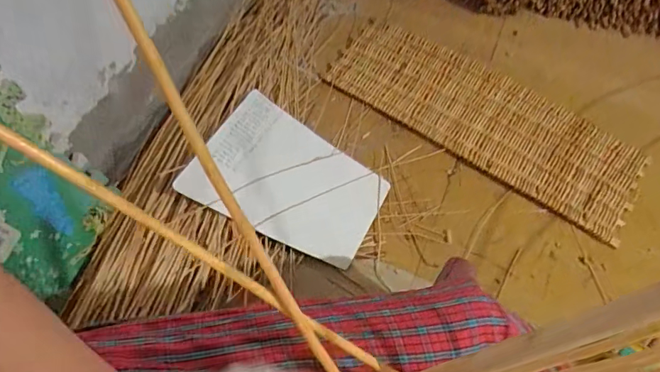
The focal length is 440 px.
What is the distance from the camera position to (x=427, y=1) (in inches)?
43.99

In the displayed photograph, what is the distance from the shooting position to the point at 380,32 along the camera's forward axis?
1061mm

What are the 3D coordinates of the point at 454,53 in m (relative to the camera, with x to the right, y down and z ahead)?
(0.284, -0.302, 1.010)

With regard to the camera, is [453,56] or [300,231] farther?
[453,56]

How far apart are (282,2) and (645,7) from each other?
842 millimetres

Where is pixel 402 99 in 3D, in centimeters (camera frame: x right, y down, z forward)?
(16.1, -19.2, 98.8)

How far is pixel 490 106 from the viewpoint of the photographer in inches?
37.55

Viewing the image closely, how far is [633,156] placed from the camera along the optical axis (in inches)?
36.26

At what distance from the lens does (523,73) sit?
110.3cm

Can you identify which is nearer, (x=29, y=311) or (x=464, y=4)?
(x=29, y=311)

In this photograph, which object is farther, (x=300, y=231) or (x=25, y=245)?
(x=300, y=231)

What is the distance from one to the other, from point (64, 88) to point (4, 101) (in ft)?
0.506

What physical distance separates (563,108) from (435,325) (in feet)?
2.423

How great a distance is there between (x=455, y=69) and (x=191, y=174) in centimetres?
61.1

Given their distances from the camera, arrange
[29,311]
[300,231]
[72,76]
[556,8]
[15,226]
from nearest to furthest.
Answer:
[29,311], [15,226], [72,76], [300,231], [556,8]

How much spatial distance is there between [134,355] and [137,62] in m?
0.535

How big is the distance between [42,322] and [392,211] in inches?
25.43

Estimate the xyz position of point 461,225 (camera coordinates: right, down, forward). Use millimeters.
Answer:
(258, 77, 869)

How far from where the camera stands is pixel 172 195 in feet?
2.583

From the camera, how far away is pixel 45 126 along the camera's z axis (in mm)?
646

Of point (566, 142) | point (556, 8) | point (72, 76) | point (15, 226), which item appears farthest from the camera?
point (556, 8)

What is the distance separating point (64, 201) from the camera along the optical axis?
721 millimetres

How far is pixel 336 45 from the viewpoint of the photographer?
3.551ft
